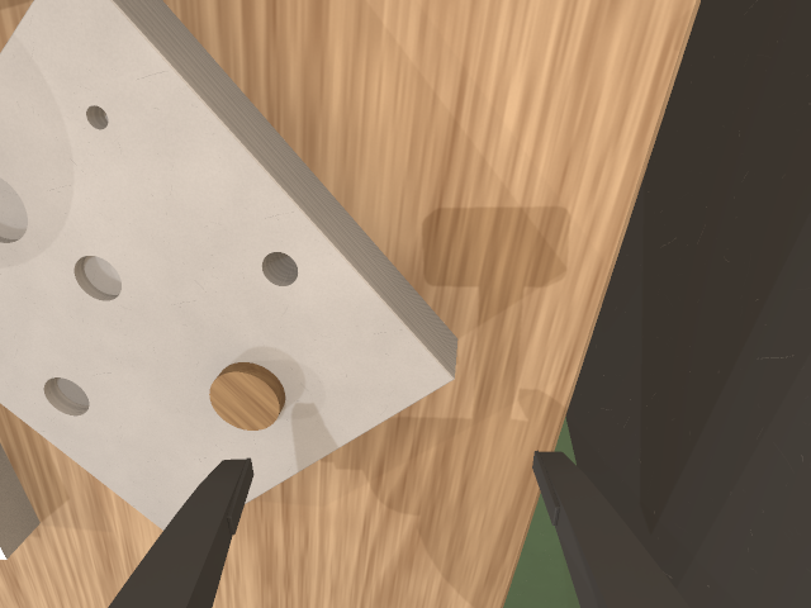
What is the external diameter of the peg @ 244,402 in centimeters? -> About 2.7 centimeters.
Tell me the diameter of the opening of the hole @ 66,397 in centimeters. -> About 1.9 centimeters.
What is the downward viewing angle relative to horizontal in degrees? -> About 62 deg.
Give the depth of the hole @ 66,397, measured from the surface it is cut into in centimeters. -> About 0.7 centimeters.
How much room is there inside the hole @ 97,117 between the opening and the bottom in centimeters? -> About 0.8 centimeters.
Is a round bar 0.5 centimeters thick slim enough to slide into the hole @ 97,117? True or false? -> True.
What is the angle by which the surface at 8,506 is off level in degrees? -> About 90 deg.
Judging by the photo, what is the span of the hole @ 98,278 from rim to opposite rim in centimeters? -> About 1.8 centimeters.
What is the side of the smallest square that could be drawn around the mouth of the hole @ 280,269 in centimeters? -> About 1.2 centimeters.
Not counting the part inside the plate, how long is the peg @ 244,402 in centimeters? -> About 0.7 centimeters.
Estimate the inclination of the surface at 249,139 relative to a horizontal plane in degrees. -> About 89 deg.
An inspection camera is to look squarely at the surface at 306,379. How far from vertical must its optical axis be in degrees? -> About 0 deg.
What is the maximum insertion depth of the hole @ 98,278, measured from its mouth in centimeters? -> About 0.5 centimeters.
